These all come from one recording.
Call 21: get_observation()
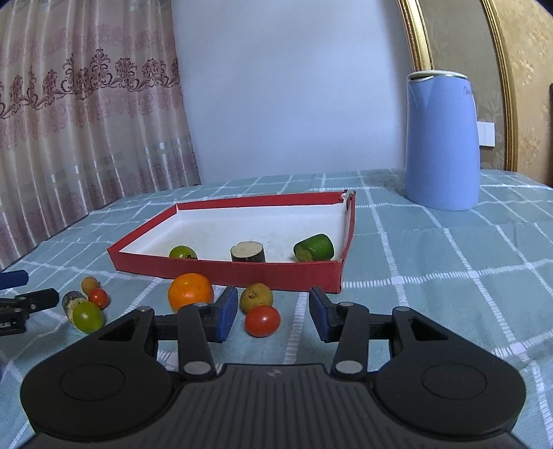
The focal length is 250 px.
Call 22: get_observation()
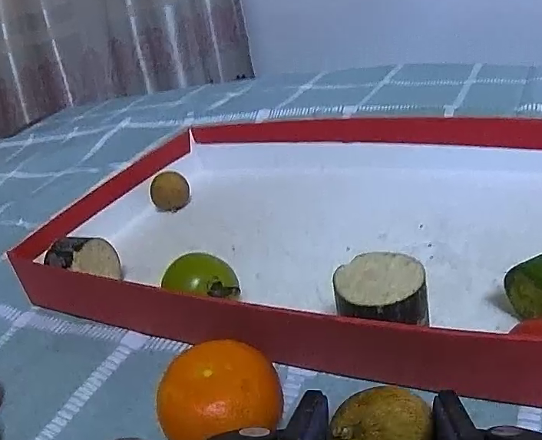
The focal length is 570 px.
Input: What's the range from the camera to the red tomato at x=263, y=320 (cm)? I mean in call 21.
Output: 18.7
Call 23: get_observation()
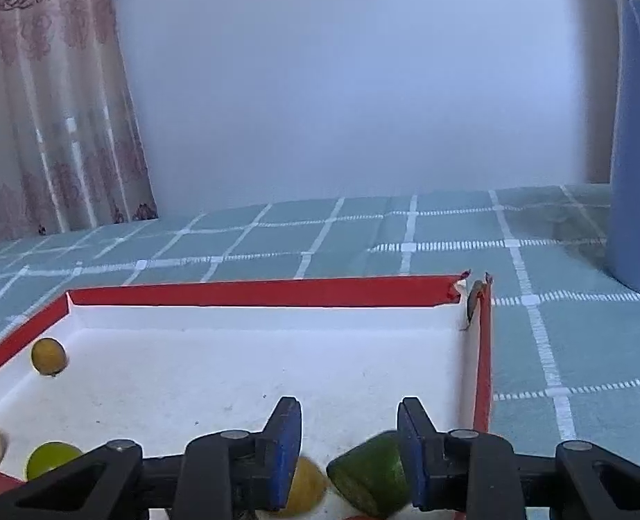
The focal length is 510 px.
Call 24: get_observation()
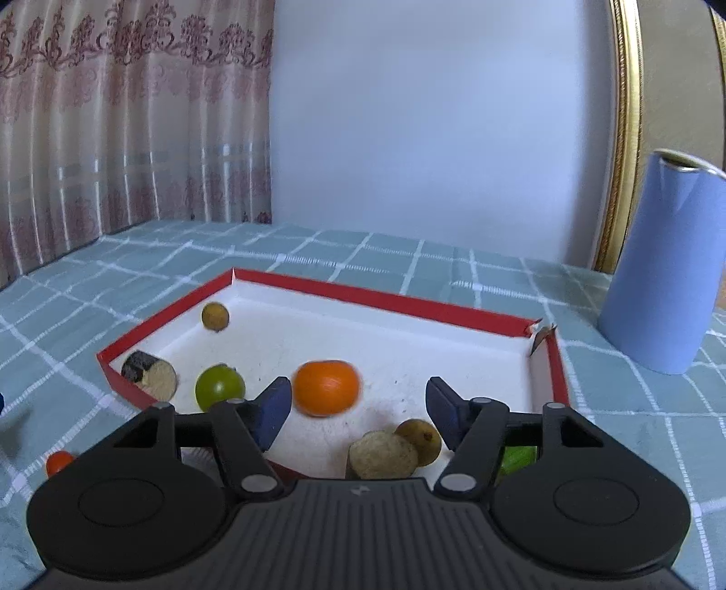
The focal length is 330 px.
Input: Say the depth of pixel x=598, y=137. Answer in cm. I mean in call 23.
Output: 86.9
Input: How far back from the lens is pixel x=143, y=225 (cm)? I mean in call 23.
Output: 67.9
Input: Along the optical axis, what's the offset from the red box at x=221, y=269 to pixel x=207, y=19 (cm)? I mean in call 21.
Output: 77.6
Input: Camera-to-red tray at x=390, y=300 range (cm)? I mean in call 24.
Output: 30.6
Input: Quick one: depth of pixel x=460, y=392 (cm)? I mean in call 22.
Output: 18.2
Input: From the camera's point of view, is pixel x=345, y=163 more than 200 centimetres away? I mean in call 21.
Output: no
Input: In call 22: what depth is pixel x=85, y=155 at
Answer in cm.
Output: 57.6
